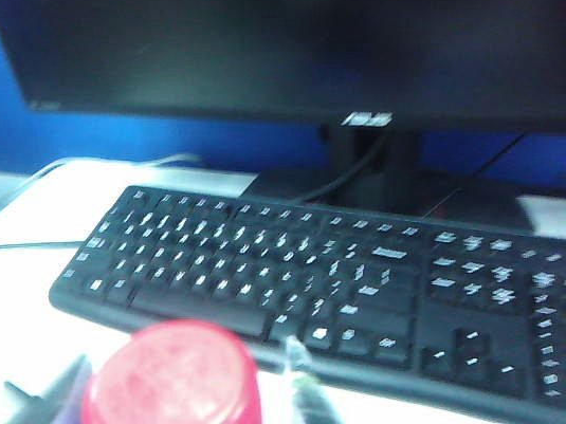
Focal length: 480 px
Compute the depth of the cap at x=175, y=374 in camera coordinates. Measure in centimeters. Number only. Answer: 8.2
